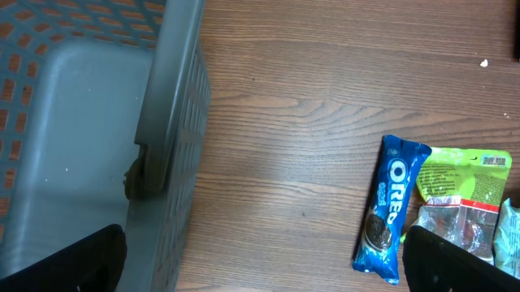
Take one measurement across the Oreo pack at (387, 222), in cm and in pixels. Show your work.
Real span: about 18.7 cm
Edges: (375, 271), (408, 141)
Apparent span = sqrt((408 - 375)^2 + (271 - 141)^2) = 134 px
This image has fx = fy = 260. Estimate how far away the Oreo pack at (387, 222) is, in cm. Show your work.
Depth = focal length * real span / apparent span = 260 * 18.7 / 134 = 36.3 cm
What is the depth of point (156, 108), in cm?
12.3
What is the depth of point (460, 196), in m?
0.354
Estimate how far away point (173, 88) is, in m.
0.122
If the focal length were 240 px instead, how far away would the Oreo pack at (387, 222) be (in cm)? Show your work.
Depth = focal length * real span / apparent span = 240 * 18.7 / 134 = 33.5 cm
